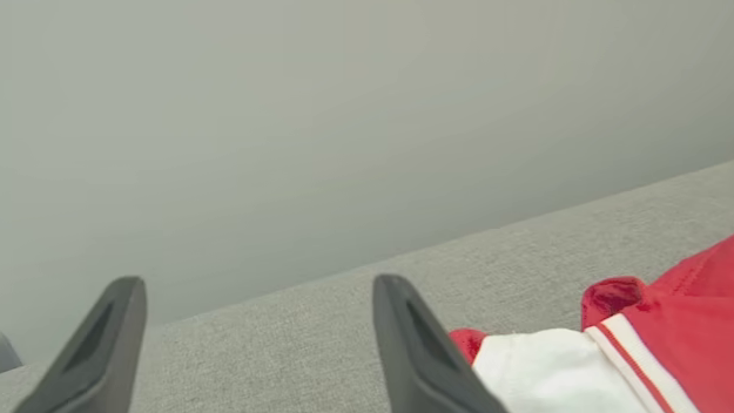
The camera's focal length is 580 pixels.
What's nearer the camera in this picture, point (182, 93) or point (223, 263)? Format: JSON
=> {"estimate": "point (182, 93)"}
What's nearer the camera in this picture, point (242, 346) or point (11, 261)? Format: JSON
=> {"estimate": "point (242, 346)"}
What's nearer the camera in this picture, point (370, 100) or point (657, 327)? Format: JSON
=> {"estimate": "point (657, 327)"}
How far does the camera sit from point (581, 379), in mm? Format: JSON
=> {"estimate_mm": 262}
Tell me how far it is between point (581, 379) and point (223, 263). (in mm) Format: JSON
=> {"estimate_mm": 446}
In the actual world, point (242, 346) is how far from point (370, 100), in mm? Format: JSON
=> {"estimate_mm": 314}
